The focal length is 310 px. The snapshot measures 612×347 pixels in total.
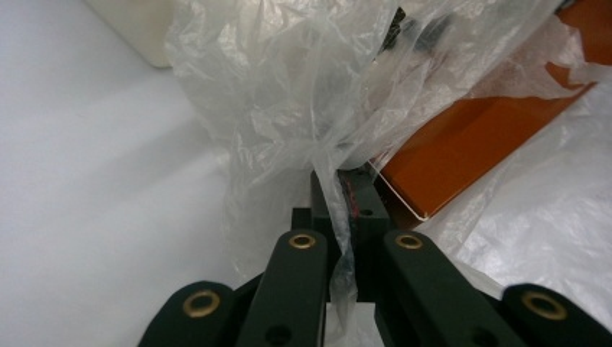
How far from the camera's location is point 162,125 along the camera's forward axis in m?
0.155

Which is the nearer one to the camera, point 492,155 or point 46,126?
point 492,155

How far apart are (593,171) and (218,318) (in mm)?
211

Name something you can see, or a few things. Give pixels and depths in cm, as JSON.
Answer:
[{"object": "orange box", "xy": [468, 145], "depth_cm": 10.6}]

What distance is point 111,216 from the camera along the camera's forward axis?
5.15 inches

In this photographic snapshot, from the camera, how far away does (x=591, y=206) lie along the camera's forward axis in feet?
0.517

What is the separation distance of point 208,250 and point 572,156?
0.197 m

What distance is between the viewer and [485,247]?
0.127 m

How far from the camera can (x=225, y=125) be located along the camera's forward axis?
132 millimetres

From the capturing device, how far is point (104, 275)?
0.120 m

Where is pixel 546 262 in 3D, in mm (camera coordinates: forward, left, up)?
(132, -103, -38)

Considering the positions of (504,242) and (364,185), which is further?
(504,242)

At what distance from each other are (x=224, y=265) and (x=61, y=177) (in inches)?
3.36

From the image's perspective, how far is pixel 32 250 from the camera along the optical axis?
0.121 m

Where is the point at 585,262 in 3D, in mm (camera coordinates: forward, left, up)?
(136, -123, -39)

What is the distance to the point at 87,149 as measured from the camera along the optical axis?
144 millimetres

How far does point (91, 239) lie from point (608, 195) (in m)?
0.250

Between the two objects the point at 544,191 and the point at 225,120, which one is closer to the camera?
the point at 225,120
